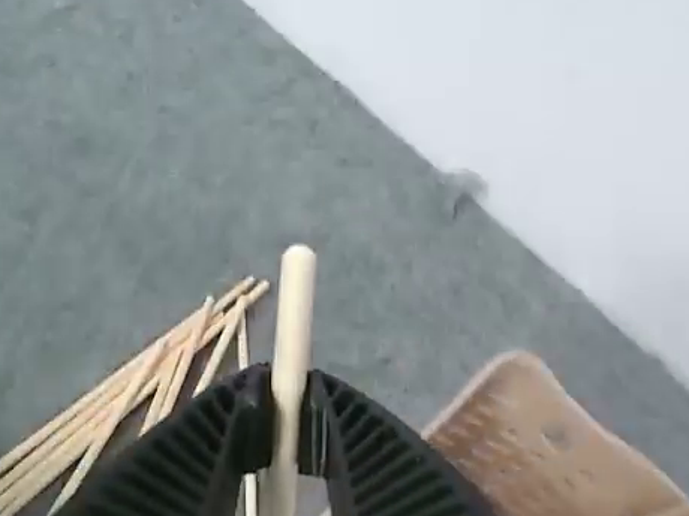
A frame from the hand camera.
**Question:** I'm checking: pixel x=3, y=256 further than 0.3 metres from the camera? True or false?
**Answer:** true

**Question:** Please identify which of pixel x=44, y=26 and pixel x=26, y=462 is nearest the camera. Use a full sentence.
**Answer:** In this photo, of pixel x=44, y=26 and pixel x=26, y=462, the one closer to the camera is pixel x=26, y=462.

**Question:** please estimate depth for pixel x=150, y=38
Use a full sentence.
**Answer:** As far as I can tell, pixel x=150, y=38 is 0.504 metres from the camera.

**Question:** Checking: how far is pixel x=367, y=283 from my camera right now? Use a full sentence.
**Answer:** Pixel x=367, y=283 has a depth from the camera of 0.439 metres.

**Question:** distance camera pixel x=196, y=45
Use a full sentence.
**Answer:** The distance between the camera and pixel x=196, y=45 comes out to 0.511 metres.

**Question:** I want to know how far pixel x=613, y=105 is from the camera. Use a full sentence.
**Answer:** Relative to the camera, pixel x=613, y=105 sits at a depth of 0.405 metres.

